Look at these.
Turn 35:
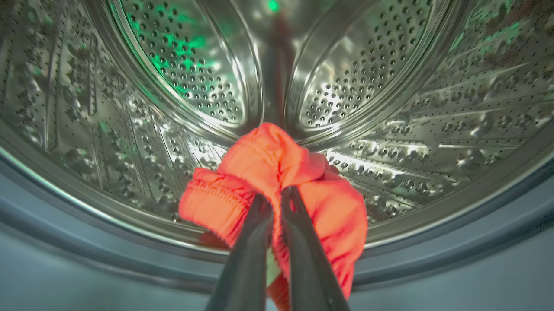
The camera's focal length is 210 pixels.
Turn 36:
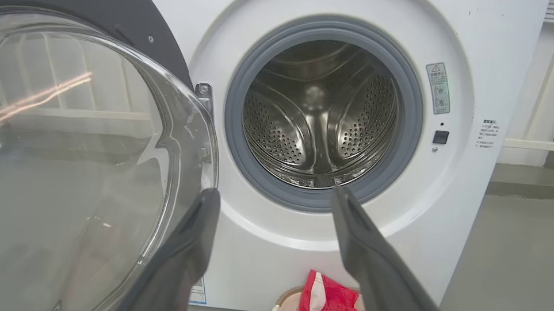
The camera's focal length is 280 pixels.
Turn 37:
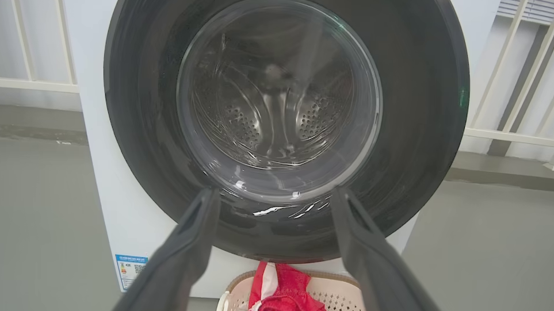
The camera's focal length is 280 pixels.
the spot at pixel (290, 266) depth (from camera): 61.6 cm
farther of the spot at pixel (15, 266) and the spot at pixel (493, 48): The spot at pixel (493, 48)
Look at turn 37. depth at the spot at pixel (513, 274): 94.7 cm
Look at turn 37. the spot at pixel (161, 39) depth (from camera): 44.2 cm
